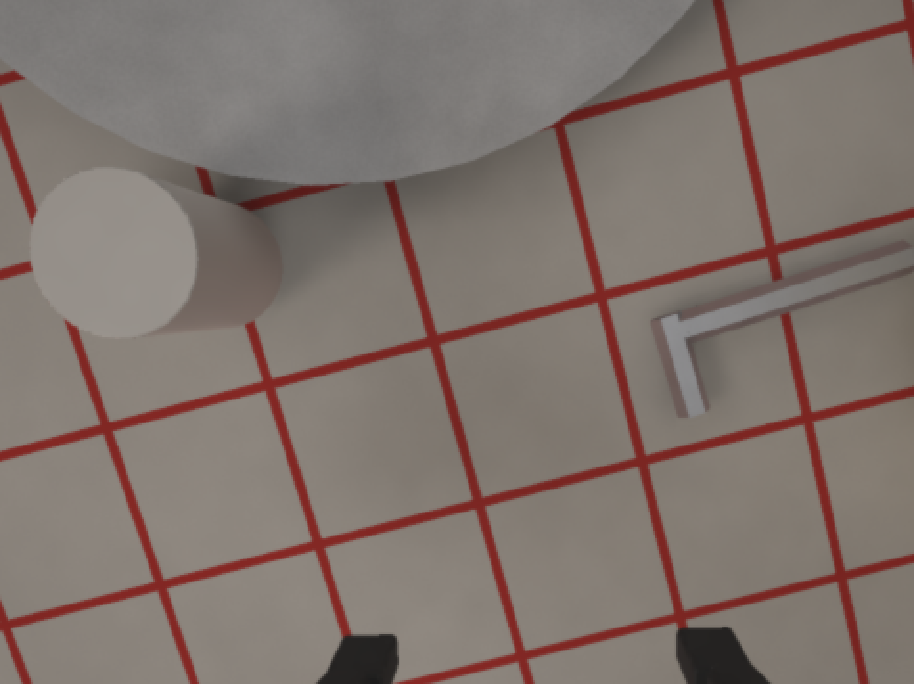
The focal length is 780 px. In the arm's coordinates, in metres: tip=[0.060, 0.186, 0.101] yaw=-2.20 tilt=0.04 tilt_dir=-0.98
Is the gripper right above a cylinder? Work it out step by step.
Cylinder: at (150, 257)
Going straight down, the gripper lands at: (529, 529)
Gap right in the picture ≈ -0.081 m
Gap up in the picture ≈ 0.081 m
Picture right, in the arm's axes = (cos(yaw), sin(yaw)) = (cos(-2.20), sin(-2.20)) = (-0.589, -0.808)
Picture up, in the arm's axes = (-sin(yaw), cos(yaw)) = (0.808, -0.589)
Move = gap right × picture right + gap up × picture up = -0.081 × (-0.589, -0.808) + 0.081 × (0.808, -0.589) = (0.113, 0.018) m
Target = tip + move = (0.060, 0.186) + (0.113, 0.018) = (0.173, 0.204) m
Distance to move = √(0.113² + 0.018²) = 0.114 m
Lined up (within 0.02 m)? 0.114 ≥ 0.02, so no
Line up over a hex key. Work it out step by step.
Hex key: at (763, 307)
Going straight down, the gripper lands at: (529, 529)
Gap right in the picture ≈ 0.068 m
Gap up in the picture ≈ 0.066 m
Picture right, in the arm's axes = (cos(yaw), sin(yaw)) = (cos(-2.20), sin(-2.20)) = (-0.589, -0.808)
Picture up, in the arm's axes = (-sin(yaw), cos(yaw)) = (0.808, -0.589)
Move = gap right × picture right + gap up × picture up = 0.068 × (-0.589, -0.808) + 0.066 × (0.808, -0.589) = (0.013, -0.094) m
Target = tip + move = (0.060, 0.186) + (0.013, -0.094) = (0.073, 0.092) m
Distance to move = √(0.013² + (-0.094)²) = 0.095 m
Already lined up (within 0.02 m)? 0.095 ≥ 0.02, so no
